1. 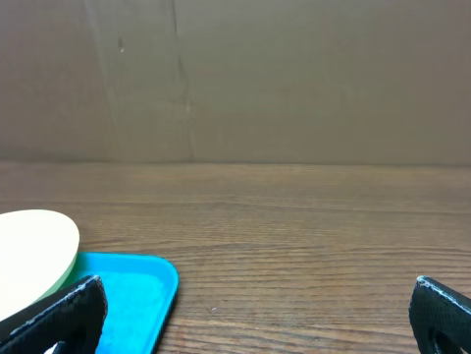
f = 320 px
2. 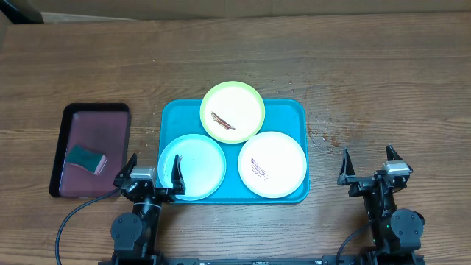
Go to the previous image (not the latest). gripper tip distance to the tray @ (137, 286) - 0.291m
